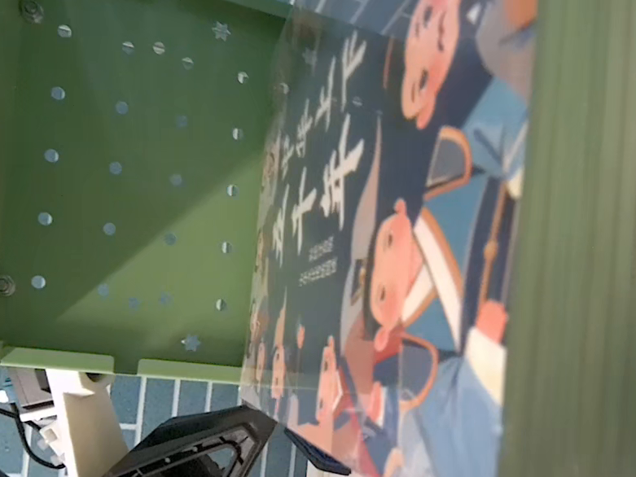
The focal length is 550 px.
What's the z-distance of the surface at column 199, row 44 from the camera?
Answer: 32.7 centimeters
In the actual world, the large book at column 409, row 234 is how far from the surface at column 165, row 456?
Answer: 20.6 centimeters
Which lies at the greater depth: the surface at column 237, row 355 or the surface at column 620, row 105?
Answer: the surface at column 237, row 355
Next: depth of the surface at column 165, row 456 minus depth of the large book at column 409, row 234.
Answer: 15.4 centimeters
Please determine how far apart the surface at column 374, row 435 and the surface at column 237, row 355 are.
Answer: 20.6 centimeters
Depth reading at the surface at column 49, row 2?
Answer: 30.9 centimeters
